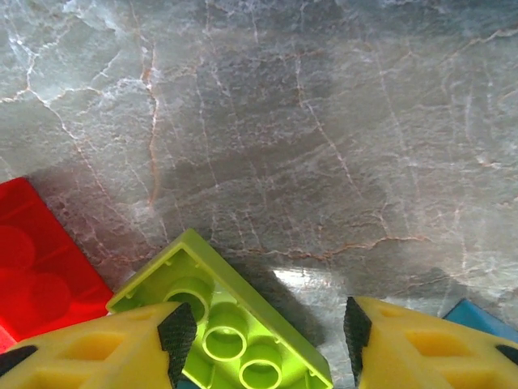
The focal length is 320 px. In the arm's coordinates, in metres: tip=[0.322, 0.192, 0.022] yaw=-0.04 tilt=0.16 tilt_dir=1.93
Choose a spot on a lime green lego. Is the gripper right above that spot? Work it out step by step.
Lime green lego: at (247, 348)
Going straight down, the gripper lands at: (263, 311)
Error right in the picture: about -0.005 m
Error up in the picture: about -0.015 m
Picture right, in the arm's axes = (cos(yaw), sin(yaw)) = (cos(-0.04), sin(-0.04)) = (0.999, -0.040)
Picture up, in the arm's axes = (-sin(yaw), cos(yaw)) = (0.040, 0.999)
Move = error right * picture right + error up * picture up = -0.005 * (0.999, -0.040) + (-0.015) * (0.040, 0.999) = (-0.006, -0.015) m
Target = tip + move = (0.322, 0.192) + (-0.006, -0.015) = (0.316, 0.177) m
Length of the move = sqrt((-0.006)^2 + (-0.015)^2) = 0.016 m
Lined up (within 0.02 m)? 0.016 < 0.02, so yes
